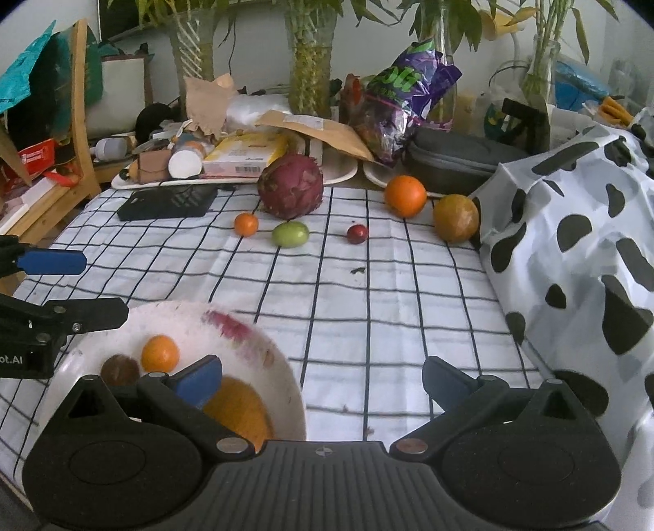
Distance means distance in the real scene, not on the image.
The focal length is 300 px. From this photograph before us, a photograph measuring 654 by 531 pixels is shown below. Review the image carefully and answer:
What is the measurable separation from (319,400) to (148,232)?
30.3 cm

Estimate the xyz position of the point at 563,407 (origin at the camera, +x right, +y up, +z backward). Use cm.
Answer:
(6.7, -3.4, -6.1)

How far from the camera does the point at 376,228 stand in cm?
34.5

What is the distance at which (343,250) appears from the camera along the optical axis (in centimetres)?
31.7

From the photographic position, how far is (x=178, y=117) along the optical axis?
0.666m

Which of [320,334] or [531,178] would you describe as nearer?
[320,334]

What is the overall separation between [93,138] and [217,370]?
3.531 ft

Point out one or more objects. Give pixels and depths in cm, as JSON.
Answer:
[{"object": "purple snack bag", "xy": [403, 102], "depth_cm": 37.7}, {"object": "green fruit", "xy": [290, 234], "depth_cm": 30.7}, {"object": "small orange fruit", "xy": [160, 352], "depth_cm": 19.4}, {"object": "cow-print cloth", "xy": [572, 245], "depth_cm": 23.7}, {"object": "cluttered white tray", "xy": [135, 182], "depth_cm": 42.5}, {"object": "small red fruit", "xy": [357, 234], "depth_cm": 31.7}]

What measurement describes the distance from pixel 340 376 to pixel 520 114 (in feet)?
1.680

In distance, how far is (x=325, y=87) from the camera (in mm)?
453

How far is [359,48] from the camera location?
76.5 centimetres

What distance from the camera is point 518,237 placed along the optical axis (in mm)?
261

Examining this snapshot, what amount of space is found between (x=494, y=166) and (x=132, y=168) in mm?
550

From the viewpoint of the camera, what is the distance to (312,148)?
0.437m

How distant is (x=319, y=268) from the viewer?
29.7cm

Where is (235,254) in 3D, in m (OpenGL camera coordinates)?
(-0.091, 0.032, -0.312)

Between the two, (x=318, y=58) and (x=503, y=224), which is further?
(x=318, y=58)

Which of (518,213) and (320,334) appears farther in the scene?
(518,213)
